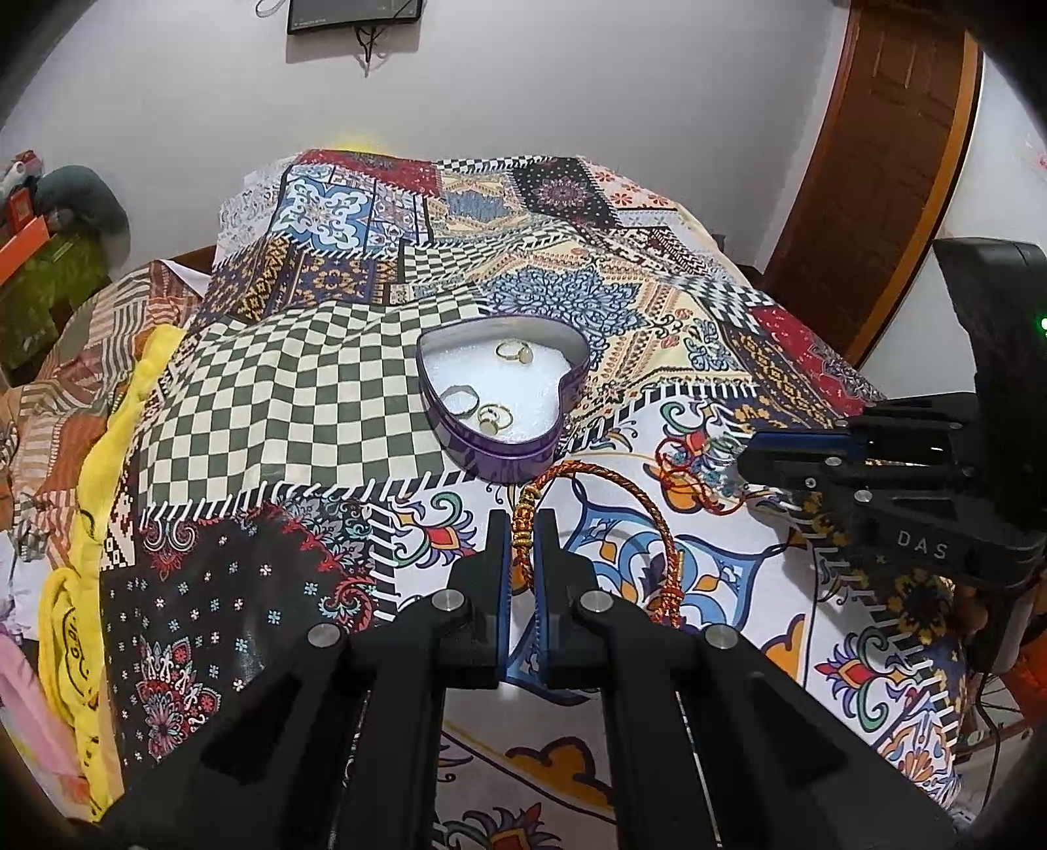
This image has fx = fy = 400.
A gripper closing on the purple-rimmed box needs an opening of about 8.5 centimetres.
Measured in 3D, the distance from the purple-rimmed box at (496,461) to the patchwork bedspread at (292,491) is 10.8 centimetres.
